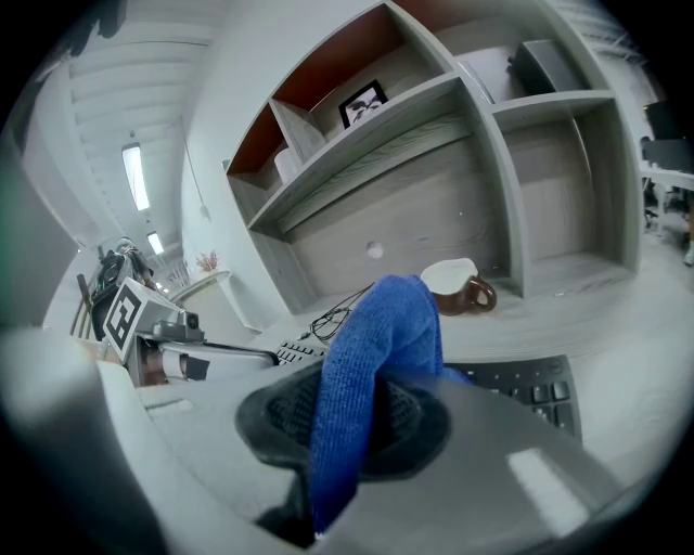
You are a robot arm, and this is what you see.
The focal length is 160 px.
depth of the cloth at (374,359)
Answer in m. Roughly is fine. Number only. 0.08
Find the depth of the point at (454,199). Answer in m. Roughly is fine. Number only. 0.29
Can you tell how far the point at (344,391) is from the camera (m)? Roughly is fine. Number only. 0.07
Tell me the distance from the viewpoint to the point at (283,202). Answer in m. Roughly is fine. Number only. 0.41
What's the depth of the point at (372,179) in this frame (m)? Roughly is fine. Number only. 0.36
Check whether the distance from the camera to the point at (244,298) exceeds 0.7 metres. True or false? true
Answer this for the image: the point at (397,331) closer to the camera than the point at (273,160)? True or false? true
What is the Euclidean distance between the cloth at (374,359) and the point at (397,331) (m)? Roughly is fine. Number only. 0.02
